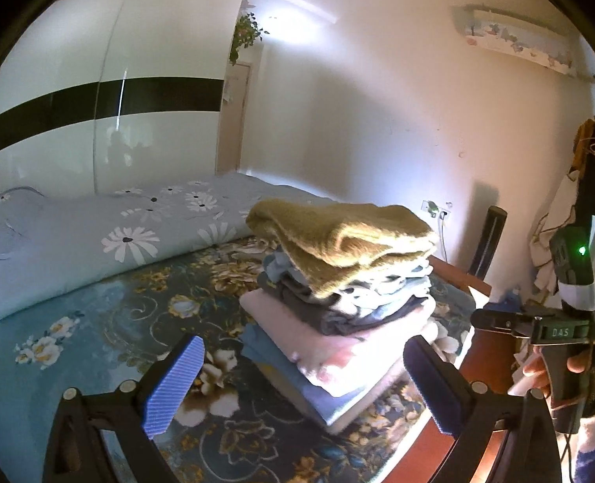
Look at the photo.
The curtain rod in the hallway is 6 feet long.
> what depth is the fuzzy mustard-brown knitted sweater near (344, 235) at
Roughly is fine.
21 centimetres.
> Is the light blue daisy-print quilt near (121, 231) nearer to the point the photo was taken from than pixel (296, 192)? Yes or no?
Yes.
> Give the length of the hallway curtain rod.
6 feet
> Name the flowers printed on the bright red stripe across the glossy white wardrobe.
The stripe is black and has no flowers.
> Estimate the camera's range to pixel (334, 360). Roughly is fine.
23 centimetres.
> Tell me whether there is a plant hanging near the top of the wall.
Yes, there is.
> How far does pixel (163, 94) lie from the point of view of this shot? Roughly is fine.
137 centimetres.
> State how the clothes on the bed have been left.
They are folded and stacked in a pile.
